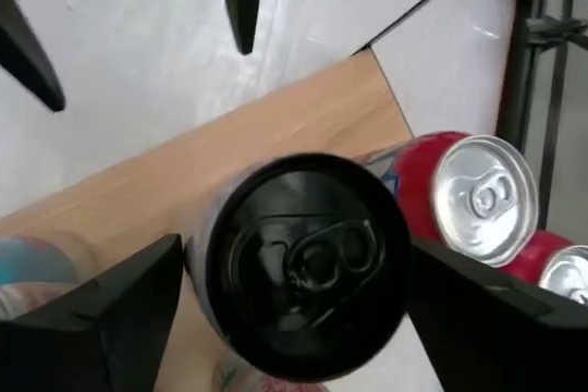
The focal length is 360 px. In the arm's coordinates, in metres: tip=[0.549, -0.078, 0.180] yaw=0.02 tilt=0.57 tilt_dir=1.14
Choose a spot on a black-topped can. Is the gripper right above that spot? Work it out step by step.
Black-topped can: at (304, 261)
Spot straight below the gripper: (288, 256)
Gap right in the picture ≈ -0.004 m
Gap up in the picture ≈ -0.001 m
Picture right, in the arm's axes = (cos(yaw), sin(yaw)) = (cos(0.02), sin(0.02)) = (1.000, 0.020)
Picture up, in the arm's axes = (-sin(yaw), cos(yaw)) = (-0.020, 1.000)
Move = gap right · picture right + gap up · picture up = -0.004 · (1.000, 0.020) + (-0.001) · (-0.020, 1.000) = (-0.004, -0.001) m
New position = tip + move = (0.549, -0.078) + (-0.004, -0.001) = (0.545, -0.079) m
Length of the move = √((-0.004)² + (-0.001)²) = 0.004 m
Lined up (within 0.02 m)? 0.004 < 0.02, so yes
